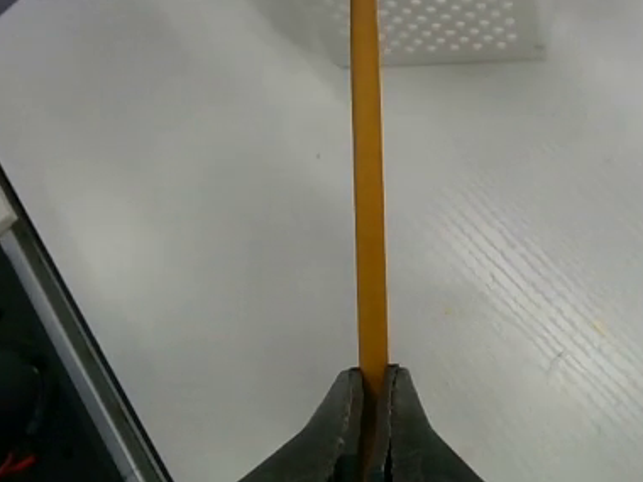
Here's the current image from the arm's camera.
[request] Can you tell me which is farther away, pixel <302, 141> or pixel <522, 295>?
[reply] pixel <302, 141>
[request] Can you tell me which is farther away, pixel <412, 266> or pixel <581, 428>?
[reply] pixel <412, 266>
[request] Can you tell me which is farther away, pixel <395, 269> or pixel <560, 418>?
[reply] pixel <395, 269>
[request] Find the real distance, not the image one, between pixel <581, 428> and pixel <302, 141>. (in cm)
[reply] 21.1
[request] Compute the depth of pixel <368, 31> in camera coordinates. (in cm)
[reply] 14.3
